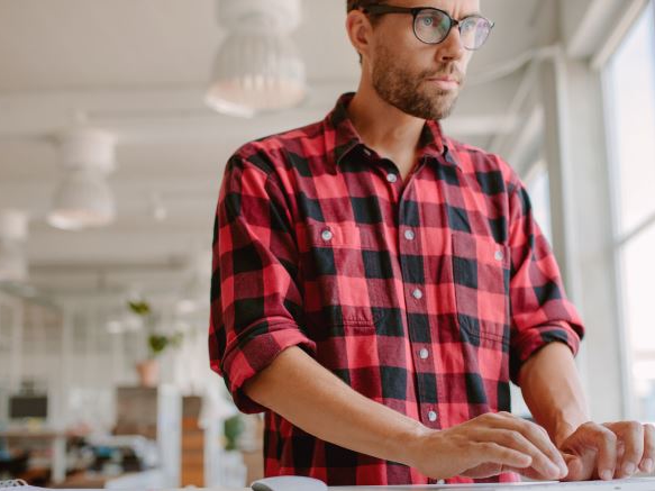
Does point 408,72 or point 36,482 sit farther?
point 36,482

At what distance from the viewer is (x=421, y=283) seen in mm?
1255

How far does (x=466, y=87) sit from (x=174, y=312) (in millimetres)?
12282

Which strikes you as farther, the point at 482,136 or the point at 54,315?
the point at 54,315

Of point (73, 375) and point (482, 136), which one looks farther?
point (73, 375)

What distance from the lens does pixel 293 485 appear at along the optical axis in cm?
71

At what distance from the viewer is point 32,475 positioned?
811 centimetres

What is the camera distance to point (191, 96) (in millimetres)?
6468

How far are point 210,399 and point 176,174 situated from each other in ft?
7.44

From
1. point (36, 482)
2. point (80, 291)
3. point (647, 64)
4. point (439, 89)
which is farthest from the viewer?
point (80, 291)

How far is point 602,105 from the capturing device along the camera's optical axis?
458 cm

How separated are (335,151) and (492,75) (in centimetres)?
494

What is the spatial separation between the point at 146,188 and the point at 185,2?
3.94 metres

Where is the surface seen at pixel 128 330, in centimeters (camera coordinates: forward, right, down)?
(1737, -393, 169)

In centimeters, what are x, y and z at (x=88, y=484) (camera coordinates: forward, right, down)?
(452, -123, 123)

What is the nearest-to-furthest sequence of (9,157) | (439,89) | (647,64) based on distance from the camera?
(439,89) < (647,64) < (9,157)

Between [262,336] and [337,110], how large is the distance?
1.58 feet

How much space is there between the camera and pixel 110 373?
17046 mm

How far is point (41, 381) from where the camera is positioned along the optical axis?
16.1 metres

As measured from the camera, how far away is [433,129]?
1.39m

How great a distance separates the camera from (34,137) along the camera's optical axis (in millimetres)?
6480

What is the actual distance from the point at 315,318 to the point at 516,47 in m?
4.91

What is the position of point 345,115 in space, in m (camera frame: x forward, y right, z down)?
(1.40, 0.03, -0.21)
